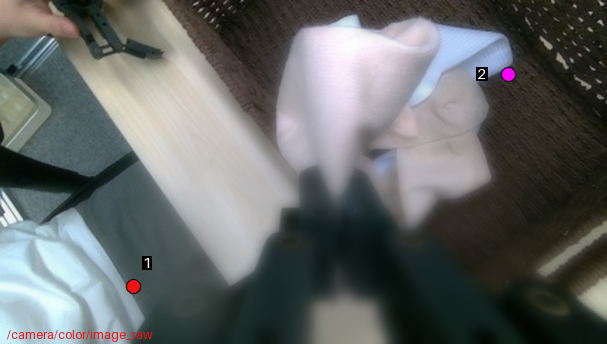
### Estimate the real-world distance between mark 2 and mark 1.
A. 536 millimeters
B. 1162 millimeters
A.

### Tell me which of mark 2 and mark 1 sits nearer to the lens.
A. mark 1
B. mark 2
B.

